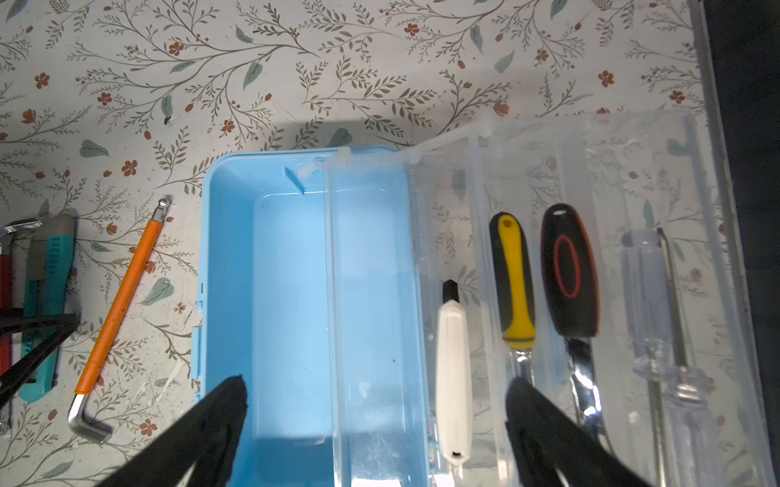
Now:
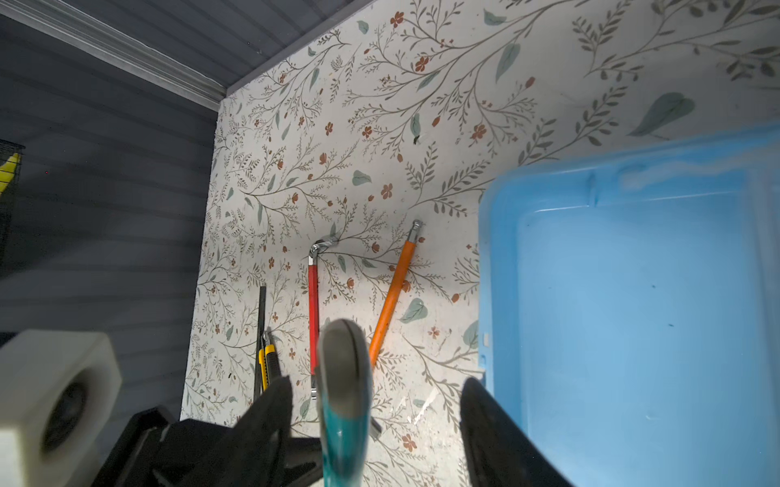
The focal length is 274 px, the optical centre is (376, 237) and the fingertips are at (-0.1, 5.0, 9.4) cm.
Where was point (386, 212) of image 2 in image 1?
[128, 191]
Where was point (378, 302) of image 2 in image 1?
[113, 289]
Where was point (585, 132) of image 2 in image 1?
[301, 142]
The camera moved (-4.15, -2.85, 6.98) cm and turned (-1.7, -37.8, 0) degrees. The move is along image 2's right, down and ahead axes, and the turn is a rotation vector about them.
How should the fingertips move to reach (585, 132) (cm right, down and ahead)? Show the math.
Match in image 1: (301, 142)
Lens distortion: small
With the camera's turn undone = (301, 142) rotated by (1.7, 37.8, 0) degrees = (490, 128)
Shift in x = 490 - 585 = -95 px
Pixels from centre = 490 - 376 = 114 px
Depth = (focal length * move right - pixels from centre * move ahead) / shift = (274 * (-4.15) - 114 * 6.98) / (-95) = (-1137.1 - 795.72) / (-95) = -1932.82 / (-95) = 20.3 cm
Right of the camera ≈ 15.6 cm
Down from the camera ≈ -7.4 cm
From the fingertips = (right, down, depth) - fingertips = (15.6, -7.4, 20.3) - (-0.1, 5.0, 9.4) = (15.7, -12.4, 10.9) cm
Between the fingers? no
